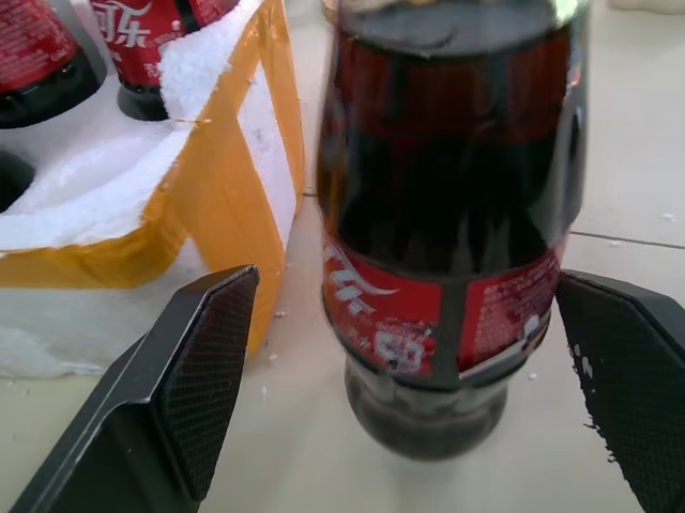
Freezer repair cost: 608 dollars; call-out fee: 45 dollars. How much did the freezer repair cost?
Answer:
The freezer repair cost 608 dollars.
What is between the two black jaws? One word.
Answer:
Bottle
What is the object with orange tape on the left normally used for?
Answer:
Packing and protecting items
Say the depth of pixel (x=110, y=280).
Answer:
96 mm, roughly.
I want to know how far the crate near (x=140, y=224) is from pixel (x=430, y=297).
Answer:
Somewhere around 62 mm.
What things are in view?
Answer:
Cola bottles, a taped foam box, gripper jaws
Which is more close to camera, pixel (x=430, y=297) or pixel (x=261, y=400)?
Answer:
The nearer one is pixel (x=430, y=297).
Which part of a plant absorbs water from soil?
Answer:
The roots
